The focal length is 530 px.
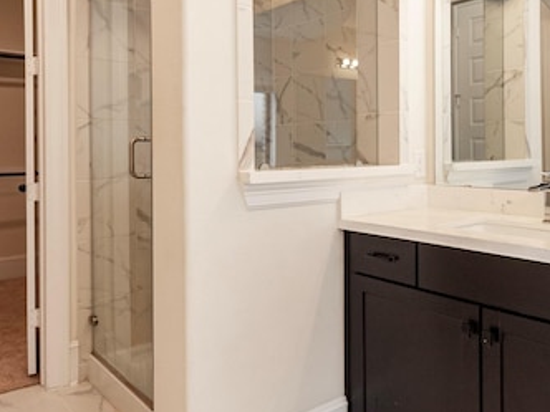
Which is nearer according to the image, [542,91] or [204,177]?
[204,177]

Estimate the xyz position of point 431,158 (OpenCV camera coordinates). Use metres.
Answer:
(0.72, -0.23, 2.40)

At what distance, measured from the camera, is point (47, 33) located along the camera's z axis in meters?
2.44

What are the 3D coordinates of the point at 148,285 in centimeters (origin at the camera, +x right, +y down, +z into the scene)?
(-53, 33, 229)

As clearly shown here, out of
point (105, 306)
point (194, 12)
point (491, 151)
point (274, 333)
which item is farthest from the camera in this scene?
point (105, 306)

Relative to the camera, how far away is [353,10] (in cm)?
240

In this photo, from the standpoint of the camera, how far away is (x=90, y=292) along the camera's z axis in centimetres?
268

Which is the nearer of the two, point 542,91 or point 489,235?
point 489,235

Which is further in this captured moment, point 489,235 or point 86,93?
point 86,93

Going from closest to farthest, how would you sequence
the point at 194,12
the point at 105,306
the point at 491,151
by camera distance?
1. the point at 194,12
2. the point at 491,151
3. the point at 105,306

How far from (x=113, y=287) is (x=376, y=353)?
131 centimetres

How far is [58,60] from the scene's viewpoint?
8.13 feet

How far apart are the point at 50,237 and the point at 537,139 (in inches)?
86.7

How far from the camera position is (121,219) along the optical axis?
252 cm

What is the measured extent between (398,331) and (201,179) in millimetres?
867

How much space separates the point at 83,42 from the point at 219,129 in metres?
1.29

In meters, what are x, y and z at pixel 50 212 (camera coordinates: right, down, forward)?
(-1.06, 0.02, 2.53)

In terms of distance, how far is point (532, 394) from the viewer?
1.51 metres

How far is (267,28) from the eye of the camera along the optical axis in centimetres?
254

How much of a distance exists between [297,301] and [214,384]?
0.40 m

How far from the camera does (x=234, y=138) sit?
1.70m

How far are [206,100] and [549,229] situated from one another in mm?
1274

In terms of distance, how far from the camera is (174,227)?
1677 mm
